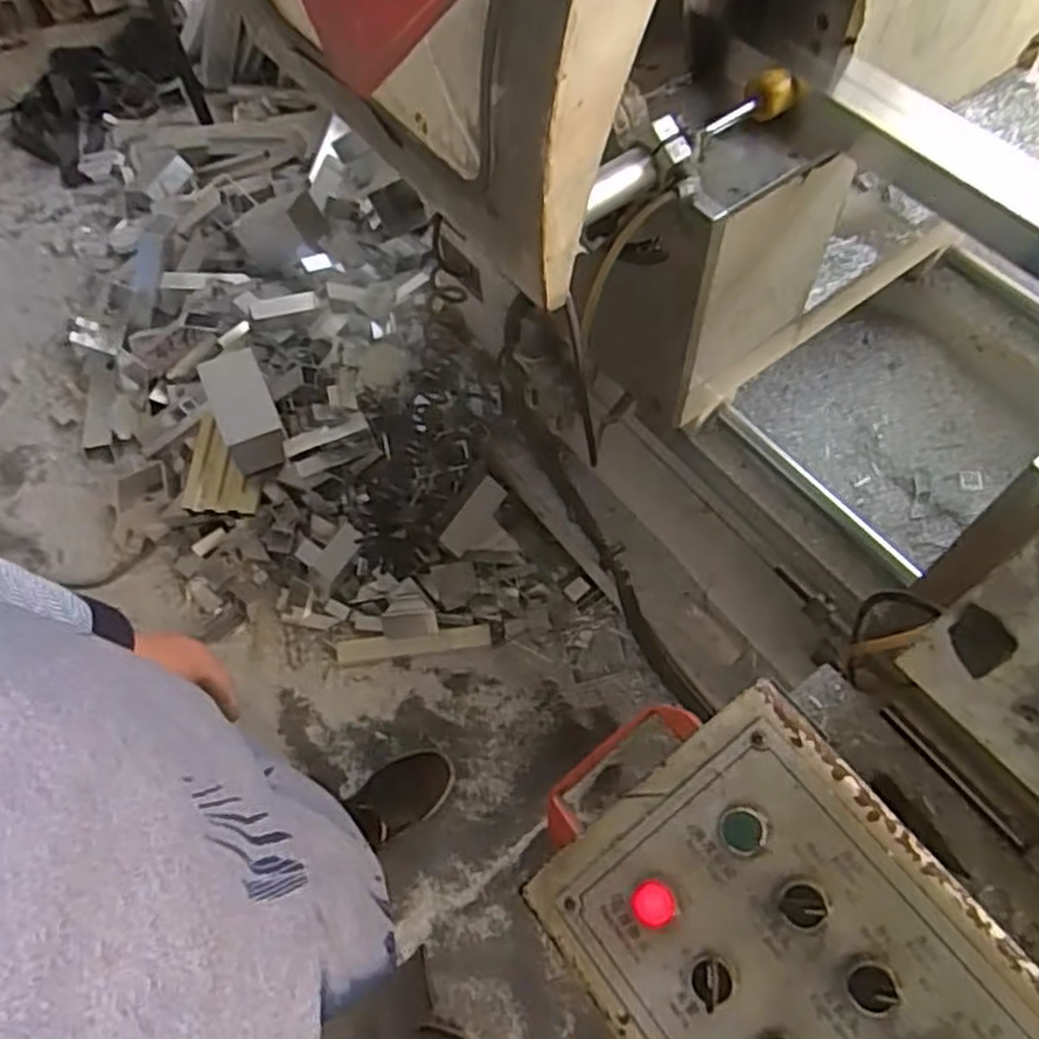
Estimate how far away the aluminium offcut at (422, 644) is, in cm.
140.1
